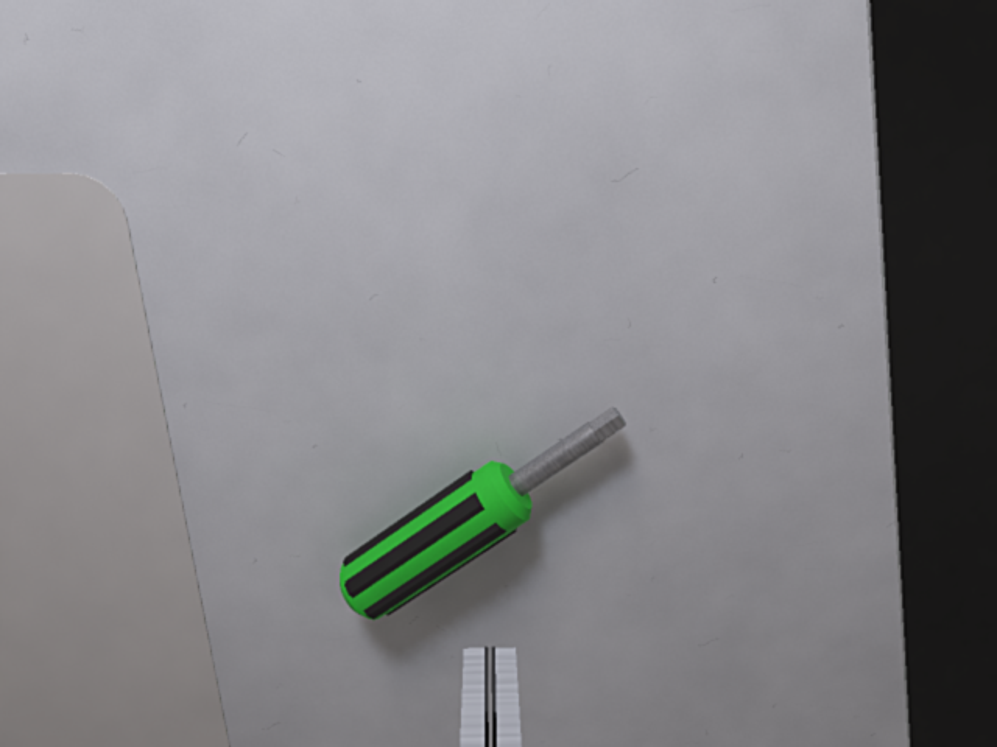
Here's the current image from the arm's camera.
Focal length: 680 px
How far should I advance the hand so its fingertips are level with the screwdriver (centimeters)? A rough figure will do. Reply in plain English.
Close to 10 cm.
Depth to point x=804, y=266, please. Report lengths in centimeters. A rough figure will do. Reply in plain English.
Approximately 23 cm.
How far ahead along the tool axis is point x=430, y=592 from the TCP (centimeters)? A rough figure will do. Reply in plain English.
Around 13 cm forward.
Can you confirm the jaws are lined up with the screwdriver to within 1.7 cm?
no
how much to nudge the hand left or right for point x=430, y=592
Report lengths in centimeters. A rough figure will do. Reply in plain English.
2 cm left, roughly.
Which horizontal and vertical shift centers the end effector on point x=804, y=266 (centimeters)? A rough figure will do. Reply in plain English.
11 cm right and 5 cm up.
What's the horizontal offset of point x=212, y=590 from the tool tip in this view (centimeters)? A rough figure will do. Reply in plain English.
Maybe 11 cm left.
